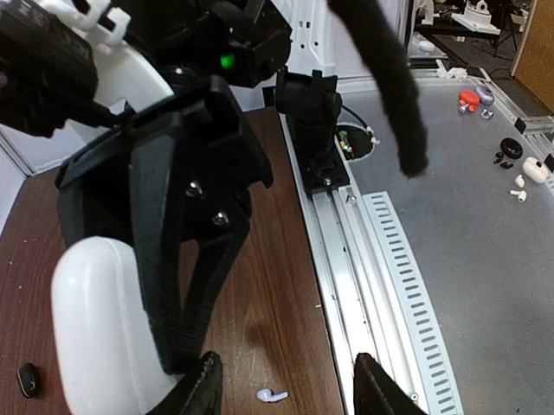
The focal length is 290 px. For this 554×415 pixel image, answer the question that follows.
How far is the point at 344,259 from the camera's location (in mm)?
362

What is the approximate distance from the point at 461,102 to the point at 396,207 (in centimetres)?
33.4

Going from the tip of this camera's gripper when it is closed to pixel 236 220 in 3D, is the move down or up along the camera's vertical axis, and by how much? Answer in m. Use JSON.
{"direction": "up", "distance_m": 0.051}

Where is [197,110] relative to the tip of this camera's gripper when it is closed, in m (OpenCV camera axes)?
(-0.035, -0.094, 0.012)

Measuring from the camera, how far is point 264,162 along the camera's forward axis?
0.134 meters

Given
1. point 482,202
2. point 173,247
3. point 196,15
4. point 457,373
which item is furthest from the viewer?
point 482,202

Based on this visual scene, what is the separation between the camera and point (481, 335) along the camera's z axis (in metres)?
0.278

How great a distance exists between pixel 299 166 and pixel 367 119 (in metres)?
0.178

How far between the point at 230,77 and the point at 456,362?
36.8 centimetres

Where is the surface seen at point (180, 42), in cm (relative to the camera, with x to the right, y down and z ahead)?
(-6.0, -10.0, 14.1)

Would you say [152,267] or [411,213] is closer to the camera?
[152,267]

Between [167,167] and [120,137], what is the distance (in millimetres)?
36

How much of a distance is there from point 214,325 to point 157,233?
281mm

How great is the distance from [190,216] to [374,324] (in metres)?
0.273

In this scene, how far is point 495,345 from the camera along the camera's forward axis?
266mm

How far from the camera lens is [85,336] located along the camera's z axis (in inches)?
2.36

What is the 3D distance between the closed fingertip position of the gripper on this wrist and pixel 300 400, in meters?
0.231

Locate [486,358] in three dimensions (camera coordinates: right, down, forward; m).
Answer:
(0.240, 0.169, 0.260)

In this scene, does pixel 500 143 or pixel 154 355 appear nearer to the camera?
pixel 154 355

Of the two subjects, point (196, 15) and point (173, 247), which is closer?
point (173, 247)

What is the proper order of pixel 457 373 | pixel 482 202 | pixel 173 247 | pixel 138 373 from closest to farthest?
pixel 138 373, pixel 173 247, pixel 457 373, pixel 482 202

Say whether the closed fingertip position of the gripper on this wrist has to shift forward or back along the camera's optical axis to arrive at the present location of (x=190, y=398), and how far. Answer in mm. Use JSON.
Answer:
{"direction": "back", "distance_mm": 30}

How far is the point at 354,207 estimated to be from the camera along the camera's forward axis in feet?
1.326

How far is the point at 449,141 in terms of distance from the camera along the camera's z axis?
1.515ft

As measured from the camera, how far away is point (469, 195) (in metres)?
0.392

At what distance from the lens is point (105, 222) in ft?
0.344

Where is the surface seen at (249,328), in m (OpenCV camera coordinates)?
(-0.041, 0.132, 0.325)
